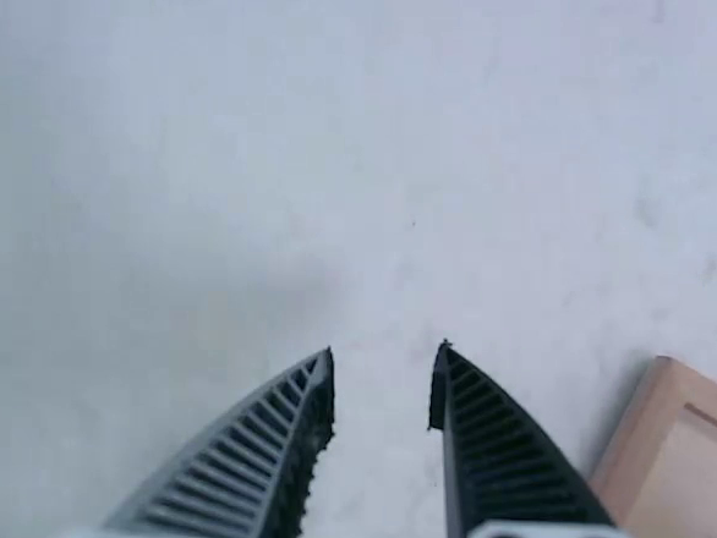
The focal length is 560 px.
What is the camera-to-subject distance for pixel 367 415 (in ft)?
0.50

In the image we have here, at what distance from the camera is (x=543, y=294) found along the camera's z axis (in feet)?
0.52

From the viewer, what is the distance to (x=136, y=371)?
0.15 meters

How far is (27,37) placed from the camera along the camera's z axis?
154mm

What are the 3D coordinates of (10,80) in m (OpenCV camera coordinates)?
(-0.096, -0.052, 0.152)

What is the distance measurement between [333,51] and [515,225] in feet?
0.23

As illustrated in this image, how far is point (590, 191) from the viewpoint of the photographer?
160 millimetres

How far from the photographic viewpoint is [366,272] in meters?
0.15

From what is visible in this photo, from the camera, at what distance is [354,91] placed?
0.16 meters

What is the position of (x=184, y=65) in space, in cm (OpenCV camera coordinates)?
(-4.9, -5.7, 15.6)

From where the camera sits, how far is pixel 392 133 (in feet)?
0.52

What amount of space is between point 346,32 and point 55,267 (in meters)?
0.10

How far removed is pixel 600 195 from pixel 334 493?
111 millimetres

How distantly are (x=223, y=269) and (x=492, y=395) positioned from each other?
0.260 feet

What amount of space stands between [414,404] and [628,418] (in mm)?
57

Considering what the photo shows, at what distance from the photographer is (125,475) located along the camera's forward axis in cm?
14.9

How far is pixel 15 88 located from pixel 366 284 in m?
0.11

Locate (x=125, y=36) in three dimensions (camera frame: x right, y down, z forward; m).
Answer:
(-0.065, -0.065, 0.156)
